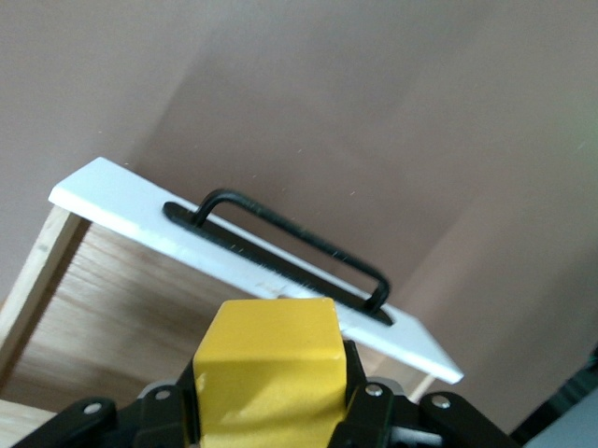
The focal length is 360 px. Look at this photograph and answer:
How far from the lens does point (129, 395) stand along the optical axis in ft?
1.028

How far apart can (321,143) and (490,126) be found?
200 millimetres

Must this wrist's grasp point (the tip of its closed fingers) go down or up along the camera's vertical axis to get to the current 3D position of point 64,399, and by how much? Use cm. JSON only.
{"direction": "down", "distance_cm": 8.7}

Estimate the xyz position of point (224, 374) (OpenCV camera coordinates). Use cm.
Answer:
(-2.6, 5.2, 12.4)

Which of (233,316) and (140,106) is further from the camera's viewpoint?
(140,106)

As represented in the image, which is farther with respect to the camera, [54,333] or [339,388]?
[54,333]

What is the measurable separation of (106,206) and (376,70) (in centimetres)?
29.2

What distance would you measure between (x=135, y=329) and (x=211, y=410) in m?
0.196

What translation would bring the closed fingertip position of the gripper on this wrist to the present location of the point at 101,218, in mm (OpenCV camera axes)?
(-94, -63, 25)

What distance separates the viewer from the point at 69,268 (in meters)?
0.260

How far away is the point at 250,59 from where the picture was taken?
343 millimetres

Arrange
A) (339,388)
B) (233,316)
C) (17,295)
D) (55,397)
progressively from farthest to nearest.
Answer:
1. (55,397)
2. (17,295)
3. (233,316)
4. (339,388)

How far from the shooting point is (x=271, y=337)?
13.7 cm

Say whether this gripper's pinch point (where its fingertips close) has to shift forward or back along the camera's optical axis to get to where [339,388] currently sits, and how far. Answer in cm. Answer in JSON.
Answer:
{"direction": "back", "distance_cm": 4.0}

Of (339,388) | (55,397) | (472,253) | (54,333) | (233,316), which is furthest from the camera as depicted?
(472,253)

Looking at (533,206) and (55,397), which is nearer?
(55,397)

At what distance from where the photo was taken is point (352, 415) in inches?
3.90

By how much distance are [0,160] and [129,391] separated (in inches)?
9.69

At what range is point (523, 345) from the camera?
1.866 feet

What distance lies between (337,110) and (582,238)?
0.409m

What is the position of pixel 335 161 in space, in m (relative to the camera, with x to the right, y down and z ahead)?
(0.038, -0.071, 0.399)

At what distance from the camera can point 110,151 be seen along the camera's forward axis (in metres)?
0.352

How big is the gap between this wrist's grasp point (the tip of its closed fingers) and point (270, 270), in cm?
8.7

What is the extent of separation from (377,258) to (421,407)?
14.15 inches

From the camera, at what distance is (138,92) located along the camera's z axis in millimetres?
336

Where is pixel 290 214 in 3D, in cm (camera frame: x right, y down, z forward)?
(-1.3, -1.3, 41.5)

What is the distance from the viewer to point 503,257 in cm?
49.2
